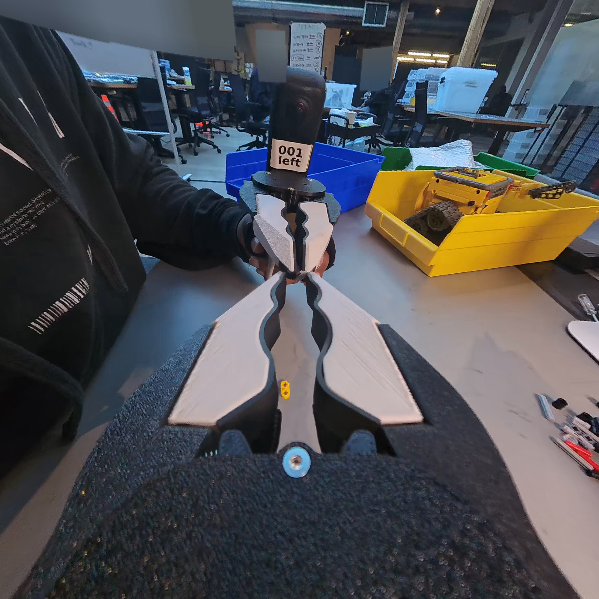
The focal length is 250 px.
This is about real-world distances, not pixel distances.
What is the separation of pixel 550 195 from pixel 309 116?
399mm

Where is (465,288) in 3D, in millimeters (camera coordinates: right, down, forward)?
(243, -16, 368)

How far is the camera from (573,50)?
376.0 centimetres

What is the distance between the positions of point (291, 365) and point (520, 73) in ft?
23.827

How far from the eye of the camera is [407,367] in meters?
0.078

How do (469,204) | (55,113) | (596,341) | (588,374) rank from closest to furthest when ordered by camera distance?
(55,113) → (588,374) → (596,341) → (469,204)

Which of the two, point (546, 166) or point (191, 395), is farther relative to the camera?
point (546, 166)

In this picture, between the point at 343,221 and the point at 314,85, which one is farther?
the point at 343,221

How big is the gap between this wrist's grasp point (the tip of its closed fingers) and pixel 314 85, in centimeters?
16.2

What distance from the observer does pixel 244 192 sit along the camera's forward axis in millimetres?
219

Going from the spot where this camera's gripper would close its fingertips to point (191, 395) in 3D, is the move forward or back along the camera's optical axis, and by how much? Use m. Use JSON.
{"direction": "back", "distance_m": 0.084}

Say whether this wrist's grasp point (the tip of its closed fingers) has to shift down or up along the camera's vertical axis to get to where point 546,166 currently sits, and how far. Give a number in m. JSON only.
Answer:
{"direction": "up", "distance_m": 2.213}

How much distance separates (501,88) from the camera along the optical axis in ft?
15.390

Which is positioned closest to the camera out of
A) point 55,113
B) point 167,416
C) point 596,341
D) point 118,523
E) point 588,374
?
point 118,523

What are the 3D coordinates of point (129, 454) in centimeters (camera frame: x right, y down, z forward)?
(-3.8, 3.5, 5.6)

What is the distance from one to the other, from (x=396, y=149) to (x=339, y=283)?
537 millimetres

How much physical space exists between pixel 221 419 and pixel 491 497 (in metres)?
0.060

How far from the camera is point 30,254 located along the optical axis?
172 millimetres

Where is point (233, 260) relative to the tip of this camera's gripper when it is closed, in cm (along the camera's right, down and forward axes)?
(-10.3, -4.7, 24.2)

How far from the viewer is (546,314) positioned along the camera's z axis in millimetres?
332

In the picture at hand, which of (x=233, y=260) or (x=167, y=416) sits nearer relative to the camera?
(x=167, y=416)

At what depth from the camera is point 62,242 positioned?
0.193 m

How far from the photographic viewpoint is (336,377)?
7.5 centimetres

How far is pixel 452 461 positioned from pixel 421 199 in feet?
1.597

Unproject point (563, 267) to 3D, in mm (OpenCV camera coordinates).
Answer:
(452, -54, 430)

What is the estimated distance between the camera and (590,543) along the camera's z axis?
0.159 meters

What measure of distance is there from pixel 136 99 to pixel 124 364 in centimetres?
360.0
